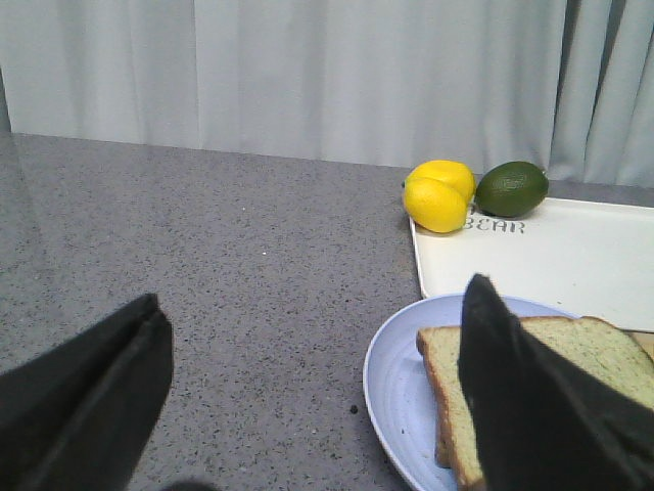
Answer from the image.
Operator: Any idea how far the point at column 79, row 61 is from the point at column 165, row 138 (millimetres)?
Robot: Roughly 152 mm.
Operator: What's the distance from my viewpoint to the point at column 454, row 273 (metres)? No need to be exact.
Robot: 0.52 m or so.
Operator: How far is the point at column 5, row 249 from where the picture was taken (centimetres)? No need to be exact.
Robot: The camera is 50 cm from the point at column 5, row 249.
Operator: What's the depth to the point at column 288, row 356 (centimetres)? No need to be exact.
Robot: The point at column 288, row 356 sits about 40 cm away.
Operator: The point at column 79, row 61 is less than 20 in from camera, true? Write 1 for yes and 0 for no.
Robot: 0
